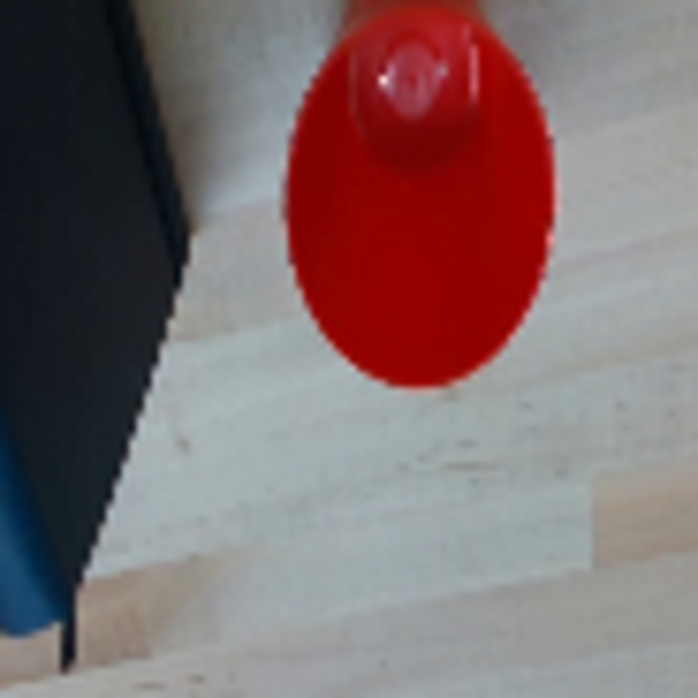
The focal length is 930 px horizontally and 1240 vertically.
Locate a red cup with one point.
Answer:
(421, 185)

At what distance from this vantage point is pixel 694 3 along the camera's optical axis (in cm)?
32.2

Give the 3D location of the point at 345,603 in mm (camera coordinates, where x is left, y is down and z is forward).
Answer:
(2, 84, 409)

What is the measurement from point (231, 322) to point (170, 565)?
92 mm

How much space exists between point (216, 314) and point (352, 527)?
0.090 m

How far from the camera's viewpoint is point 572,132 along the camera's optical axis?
13.32 inches

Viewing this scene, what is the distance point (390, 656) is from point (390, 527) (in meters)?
0.052

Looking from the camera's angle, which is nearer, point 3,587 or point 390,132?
point 3,587

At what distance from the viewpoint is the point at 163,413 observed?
1.249ft

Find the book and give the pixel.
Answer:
[26,246]

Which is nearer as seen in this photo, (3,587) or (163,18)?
(3,587)

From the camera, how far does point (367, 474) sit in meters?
0.388

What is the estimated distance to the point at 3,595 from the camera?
8.98 inches

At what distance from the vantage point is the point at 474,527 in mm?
395

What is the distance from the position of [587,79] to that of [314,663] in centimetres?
22.3

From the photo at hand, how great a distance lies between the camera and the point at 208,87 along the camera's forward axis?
0.337 m

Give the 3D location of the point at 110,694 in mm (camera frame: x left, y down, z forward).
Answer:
(108, 117, 429)

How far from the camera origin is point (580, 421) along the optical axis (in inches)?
14.83
